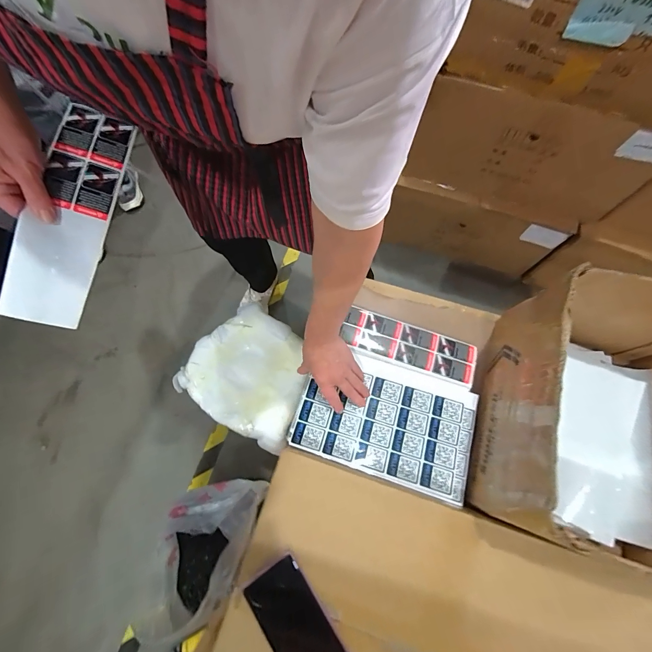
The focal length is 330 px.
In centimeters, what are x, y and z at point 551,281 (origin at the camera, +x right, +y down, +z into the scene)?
(69.2, -13.6, 100.0)

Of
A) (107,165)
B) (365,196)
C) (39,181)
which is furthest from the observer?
(107,165)

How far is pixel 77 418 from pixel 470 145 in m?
1.36

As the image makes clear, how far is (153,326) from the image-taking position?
1.11 metres

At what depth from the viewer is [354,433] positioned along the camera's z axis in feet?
1.78

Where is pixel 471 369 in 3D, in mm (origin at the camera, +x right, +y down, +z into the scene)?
(257, 76, 579)

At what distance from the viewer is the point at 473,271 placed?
1.14 meters

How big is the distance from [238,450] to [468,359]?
2.394 feet

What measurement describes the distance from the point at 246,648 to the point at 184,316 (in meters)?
0.90

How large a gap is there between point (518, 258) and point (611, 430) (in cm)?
62.5

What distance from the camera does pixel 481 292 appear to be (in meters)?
1.11

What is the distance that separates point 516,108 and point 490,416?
0.62m

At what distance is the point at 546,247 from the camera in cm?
95.2

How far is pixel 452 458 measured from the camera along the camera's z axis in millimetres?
532

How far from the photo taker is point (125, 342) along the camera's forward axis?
1.10m

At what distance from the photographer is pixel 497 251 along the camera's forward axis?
3.392ft

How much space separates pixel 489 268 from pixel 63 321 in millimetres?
1152

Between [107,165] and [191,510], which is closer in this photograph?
[107,165]

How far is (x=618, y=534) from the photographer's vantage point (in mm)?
484

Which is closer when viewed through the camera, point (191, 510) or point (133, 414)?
point (191, 510)

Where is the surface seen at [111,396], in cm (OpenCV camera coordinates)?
(-68.2, 22.6, 104.7)

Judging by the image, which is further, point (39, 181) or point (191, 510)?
point (191, 510)

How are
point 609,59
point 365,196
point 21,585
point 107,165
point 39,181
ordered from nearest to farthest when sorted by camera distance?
point 365,196 → point 39,181 → point 107,165 → point 609,59 → point 21,585
